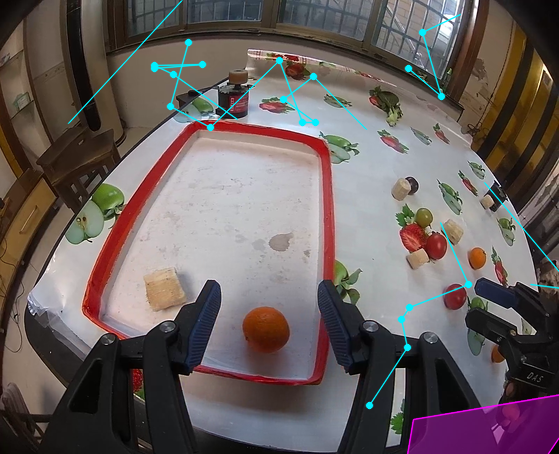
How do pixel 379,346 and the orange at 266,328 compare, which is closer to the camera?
Looks like pixel 379,346.
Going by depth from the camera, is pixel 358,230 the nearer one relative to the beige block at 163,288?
no
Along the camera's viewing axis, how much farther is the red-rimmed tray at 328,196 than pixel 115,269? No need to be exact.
The red-rimmed tray at 328,196 is farther by 6 centimetres.
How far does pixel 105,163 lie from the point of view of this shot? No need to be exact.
Somewhere near 74 centimetres.
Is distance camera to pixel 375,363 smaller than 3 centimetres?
no
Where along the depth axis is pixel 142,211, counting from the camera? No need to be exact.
I'd estimate 21 centimetres.
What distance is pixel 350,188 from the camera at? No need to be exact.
Its depth is about 28 centimetres.
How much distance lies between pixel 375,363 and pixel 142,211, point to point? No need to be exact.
Just about 24 centimetres.
